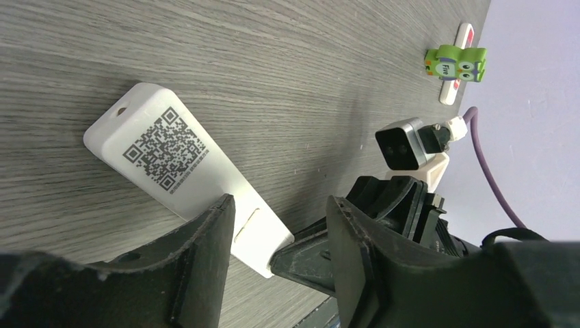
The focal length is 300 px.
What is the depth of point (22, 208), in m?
0.10
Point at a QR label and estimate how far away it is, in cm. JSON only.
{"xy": [167, 152], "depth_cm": 11.4}
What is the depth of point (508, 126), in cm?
67.7
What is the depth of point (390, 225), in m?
0.21
